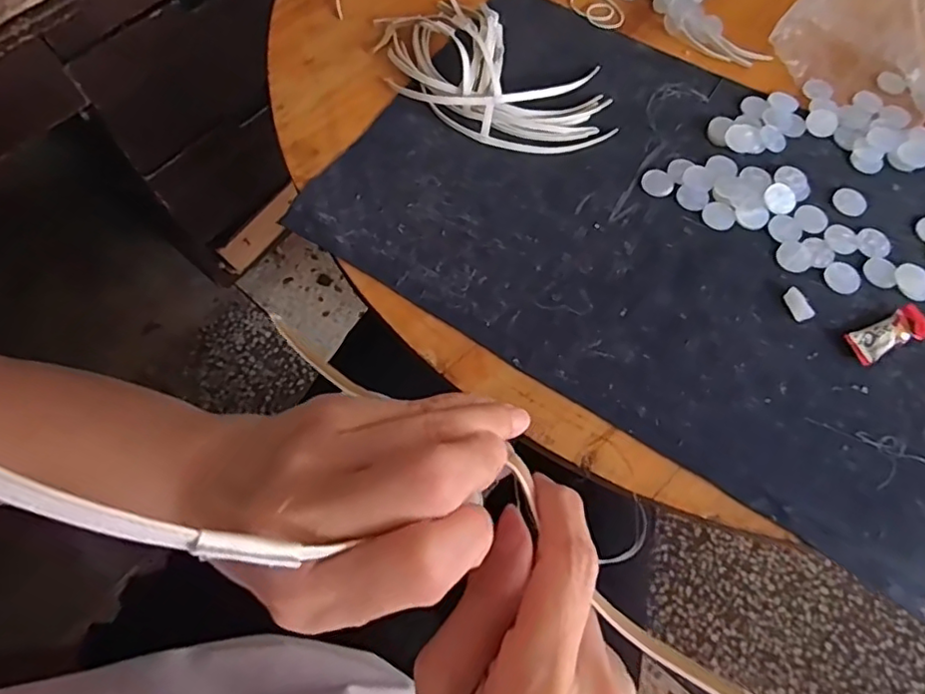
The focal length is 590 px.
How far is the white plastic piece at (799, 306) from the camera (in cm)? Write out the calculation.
Edges: (788, 288), (807, 321)
Real size ≈ 2.8 cm
Apparent size = √((807 − 788)² + (321 − 288)²) = 38 px
Depth = focal length × real size ÷ apparent size = 590 × 2.8 ÷ 38 = 43.5 cm
